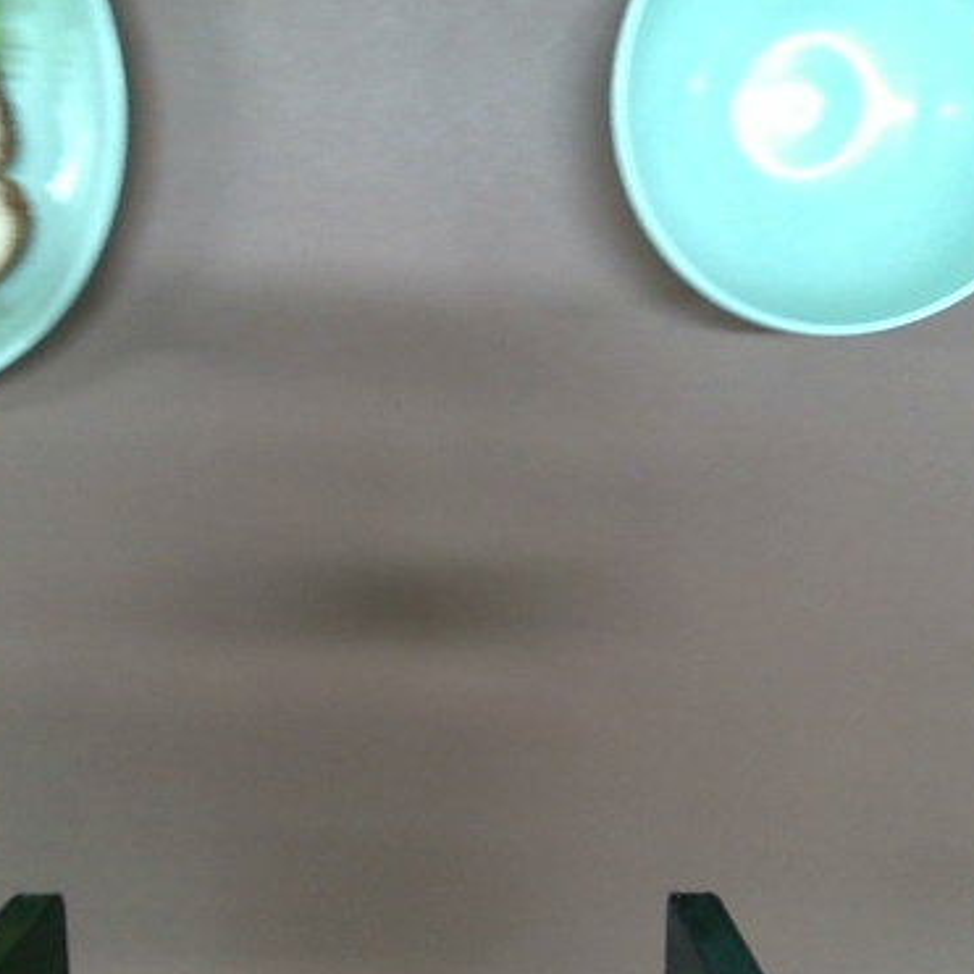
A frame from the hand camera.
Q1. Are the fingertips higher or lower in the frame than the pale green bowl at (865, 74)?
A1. lower

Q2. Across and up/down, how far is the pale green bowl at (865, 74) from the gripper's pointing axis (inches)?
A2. 5.7 in right, then 7.5 in up

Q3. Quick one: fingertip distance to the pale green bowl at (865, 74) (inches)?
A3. 11.5 in

